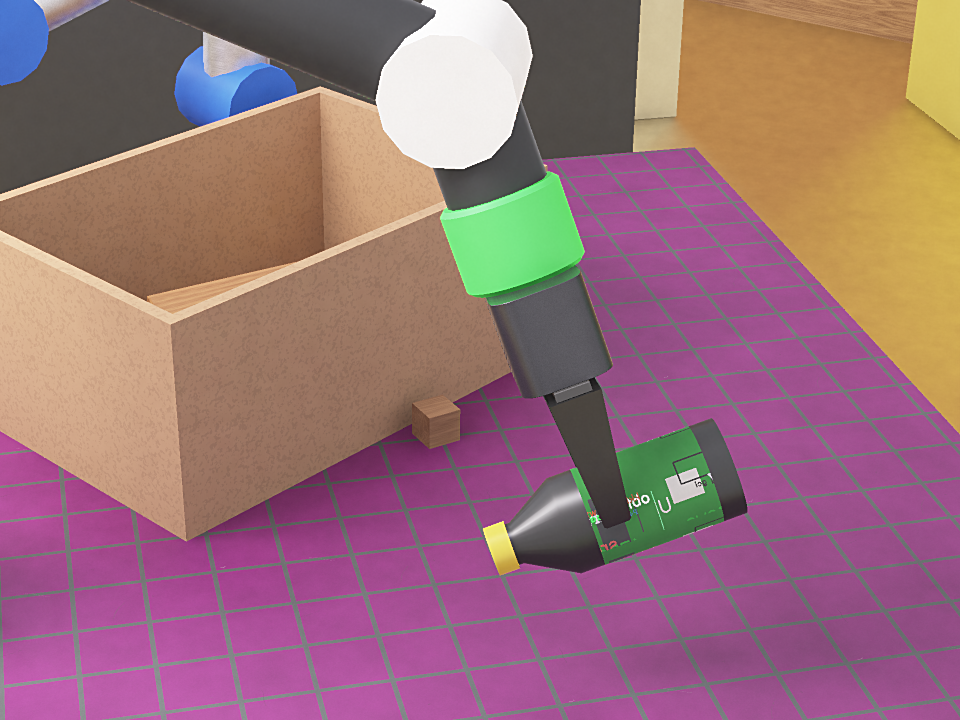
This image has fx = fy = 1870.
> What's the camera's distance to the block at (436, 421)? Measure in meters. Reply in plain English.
1.41 meters.
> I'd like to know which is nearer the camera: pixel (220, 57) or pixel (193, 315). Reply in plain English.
Pixel (193, 315) is nearer the lens.
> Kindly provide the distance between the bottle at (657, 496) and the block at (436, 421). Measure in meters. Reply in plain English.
approx 0.35 meters
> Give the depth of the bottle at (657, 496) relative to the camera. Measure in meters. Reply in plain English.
Somewhere near 1.09 meters.
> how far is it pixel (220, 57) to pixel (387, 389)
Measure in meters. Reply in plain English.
About 0.38 meters apart.
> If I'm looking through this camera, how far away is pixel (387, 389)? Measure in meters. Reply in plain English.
Estimated at 1.41 meters.
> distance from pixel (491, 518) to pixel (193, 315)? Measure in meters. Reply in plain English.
Around 0.26 meters.
